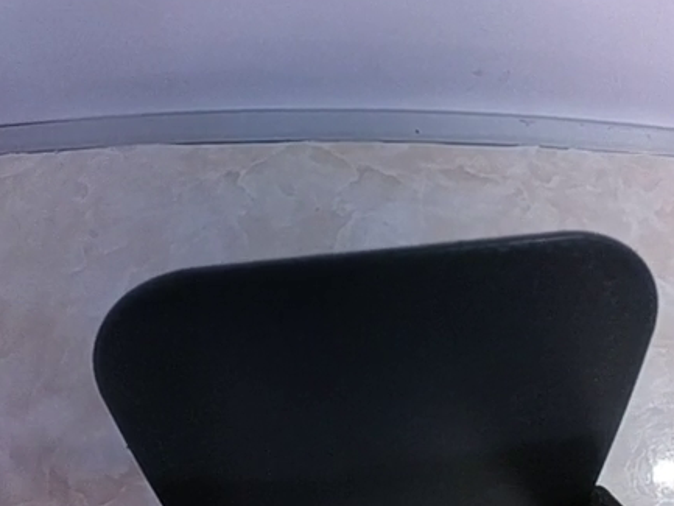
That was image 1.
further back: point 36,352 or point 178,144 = Point 178,144
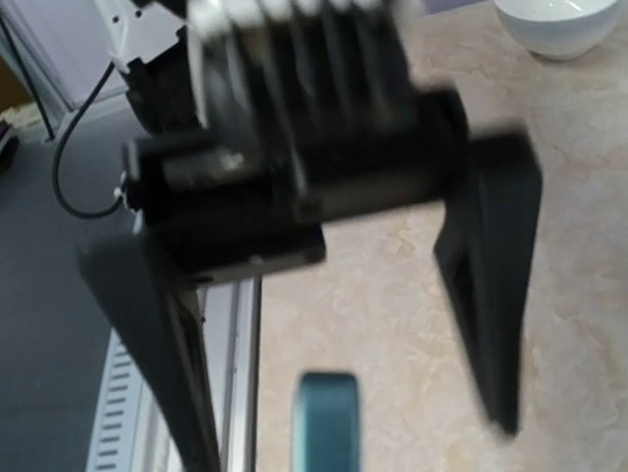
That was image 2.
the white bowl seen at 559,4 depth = 57.3 centimeters
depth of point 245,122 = 10.0 centimeters
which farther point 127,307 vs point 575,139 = Point 575,139
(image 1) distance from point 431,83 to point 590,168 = 8.4 centimeters
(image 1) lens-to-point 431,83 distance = 24.8 centimeters
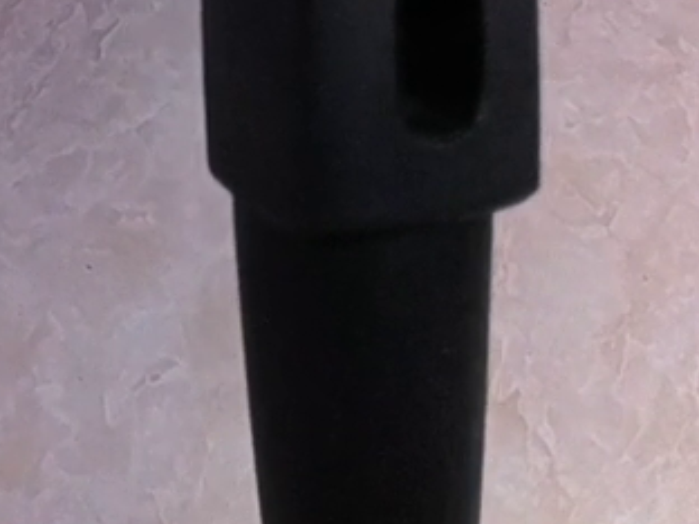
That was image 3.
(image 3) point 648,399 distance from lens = 26.5 centimeters
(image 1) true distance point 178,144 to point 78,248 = 6.3 centimeters
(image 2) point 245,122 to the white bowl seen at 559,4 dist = 57.5 centimeters
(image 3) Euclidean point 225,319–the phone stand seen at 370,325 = 23.5 centimeters
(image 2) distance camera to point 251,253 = 21.1 centimeters
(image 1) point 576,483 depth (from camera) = 7.2 centimeters
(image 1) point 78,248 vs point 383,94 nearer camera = Point 78,248
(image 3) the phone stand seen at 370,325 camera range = 4.9 centimeters
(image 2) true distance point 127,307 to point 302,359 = 28.9 centimeters
